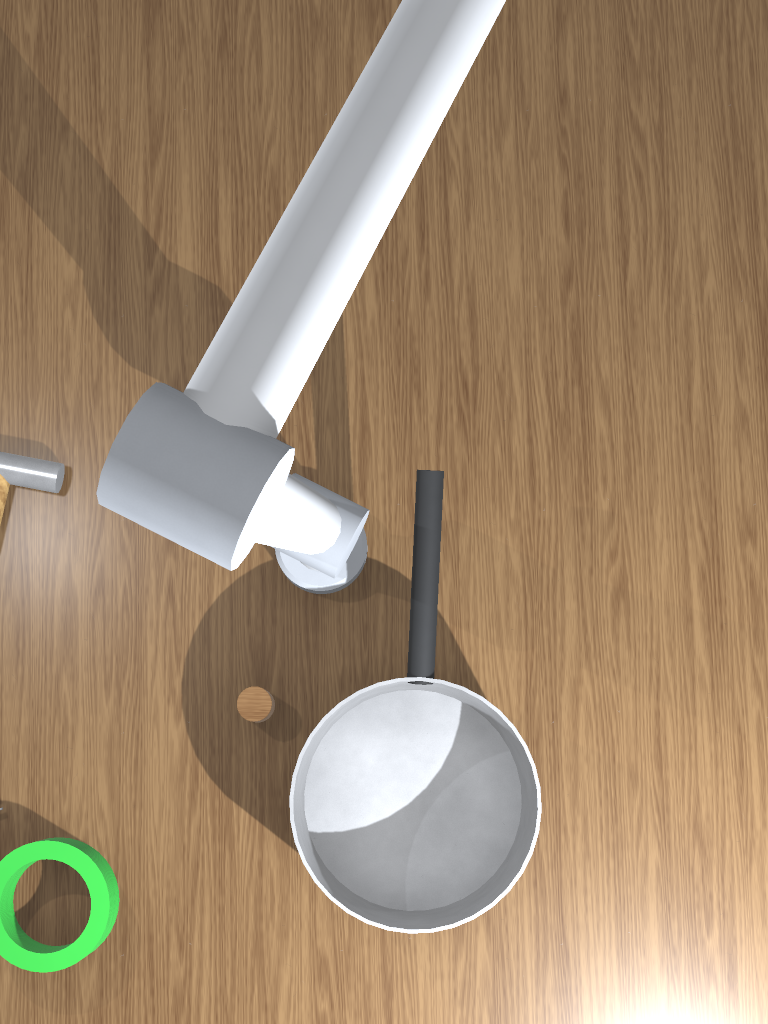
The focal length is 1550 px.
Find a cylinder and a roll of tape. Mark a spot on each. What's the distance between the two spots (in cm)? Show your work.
Cylinder: pixel (255, 704), depth ≈ 131.4 cm
Roll of tape: pixel (99, 892), depth ≈ 128.0 cm
Gap across the image ≈ 19.7 cm
Depth gap = 131.4 − 128.0 = 3.4 cm
Distance = √(gap across the image² + depth gap²) = √(19.7² + 3.4²) = 20.0 cm
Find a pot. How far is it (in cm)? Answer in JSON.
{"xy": [416, 782], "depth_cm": 133.7}
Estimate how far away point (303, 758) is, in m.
1.245
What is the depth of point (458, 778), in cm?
133.8
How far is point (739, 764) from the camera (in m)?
1.343
